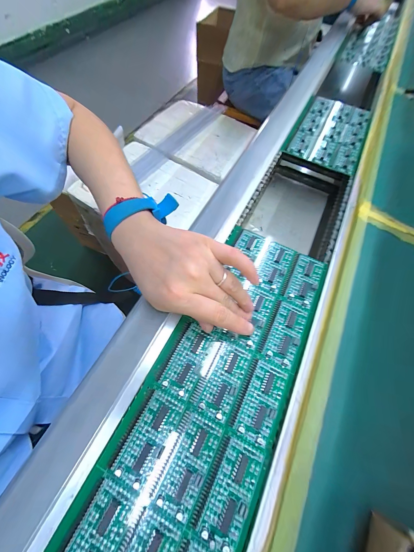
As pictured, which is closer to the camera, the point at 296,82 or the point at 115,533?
the point at 115,533

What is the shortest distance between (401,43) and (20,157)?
0.974 meters

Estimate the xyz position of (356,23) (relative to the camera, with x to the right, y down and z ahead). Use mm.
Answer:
(452, -764, 667)

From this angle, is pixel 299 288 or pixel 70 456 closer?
pixel 70 456

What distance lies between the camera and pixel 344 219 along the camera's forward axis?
1.004ft

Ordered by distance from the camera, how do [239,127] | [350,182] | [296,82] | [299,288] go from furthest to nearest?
[239,127], [296,82], [350,182], [299,288]

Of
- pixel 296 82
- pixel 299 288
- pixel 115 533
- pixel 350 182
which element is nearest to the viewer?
pixel 115 533

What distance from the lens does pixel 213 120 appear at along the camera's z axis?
2.616ft

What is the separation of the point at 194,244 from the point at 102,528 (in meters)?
0.221

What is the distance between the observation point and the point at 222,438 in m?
0.188

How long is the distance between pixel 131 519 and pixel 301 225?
491 mm

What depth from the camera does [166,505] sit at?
16.7cm

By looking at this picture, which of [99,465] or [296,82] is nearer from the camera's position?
[99,465]

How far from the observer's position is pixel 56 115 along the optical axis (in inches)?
9.04

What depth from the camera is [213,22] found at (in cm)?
110.4

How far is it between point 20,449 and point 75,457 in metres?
0.124

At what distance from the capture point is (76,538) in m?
0.157

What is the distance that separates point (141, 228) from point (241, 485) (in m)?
0.229

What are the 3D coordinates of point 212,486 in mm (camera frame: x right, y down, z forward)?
(5, 166, 174)

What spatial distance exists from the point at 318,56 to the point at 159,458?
32.74 inches

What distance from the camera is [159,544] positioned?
157mm

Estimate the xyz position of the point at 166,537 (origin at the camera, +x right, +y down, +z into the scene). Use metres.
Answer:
(-0.029, 0.190, 0.160)

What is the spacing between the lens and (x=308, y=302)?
0.809 ft
